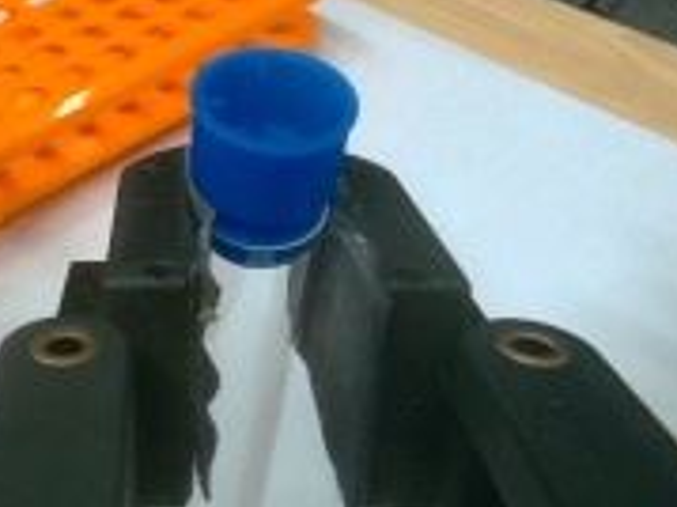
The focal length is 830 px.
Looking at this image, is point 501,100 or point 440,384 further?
point 501,100

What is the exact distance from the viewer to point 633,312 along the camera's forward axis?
0.31m

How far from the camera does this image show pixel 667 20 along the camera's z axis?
5.147 ft

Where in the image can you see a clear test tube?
[243, 444]

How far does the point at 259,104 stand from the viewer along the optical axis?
0.246 ft

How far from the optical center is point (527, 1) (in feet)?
1.59

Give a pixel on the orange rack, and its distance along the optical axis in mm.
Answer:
(88,81), 317 mm

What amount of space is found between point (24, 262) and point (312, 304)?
0.843 ft

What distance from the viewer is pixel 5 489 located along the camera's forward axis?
0.154ft

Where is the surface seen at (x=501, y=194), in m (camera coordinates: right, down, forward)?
(0.063, -0.024, 0.351)

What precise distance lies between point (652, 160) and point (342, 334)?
1.035 feet

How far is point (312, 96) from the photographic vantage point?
0.07m

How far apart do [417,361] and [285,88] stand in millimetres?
26

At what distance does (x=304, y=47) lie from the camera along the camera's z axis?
0.40 m

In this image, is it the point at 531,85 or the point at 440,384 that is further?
the point at 531,85

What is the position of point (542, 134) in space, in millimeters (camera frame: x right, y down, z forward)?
(86, -52, 376)

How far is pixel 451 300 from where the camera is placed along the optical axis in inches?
2.79

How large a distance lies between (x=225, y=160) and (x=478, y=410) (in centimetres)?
2.8

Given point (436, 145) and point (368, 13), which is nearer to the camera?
point (436, 145)
